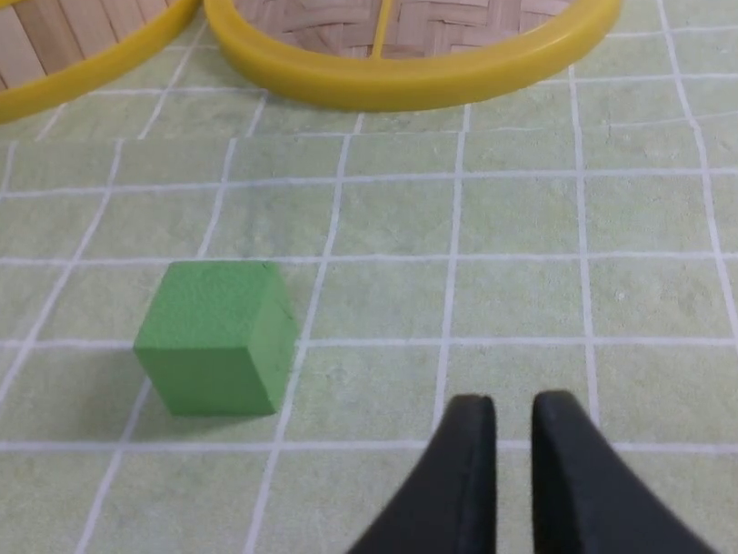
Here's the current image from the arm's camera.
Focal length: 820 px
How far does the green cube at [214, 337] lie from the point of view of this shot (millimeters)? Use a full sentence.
From the lens, the green cube at [214, 337] is about 234 mm away.
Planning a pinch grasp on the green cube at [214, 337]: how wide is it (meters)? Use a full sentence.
The real-world width of the green cube at [214, 337] is close to 0.050 m.
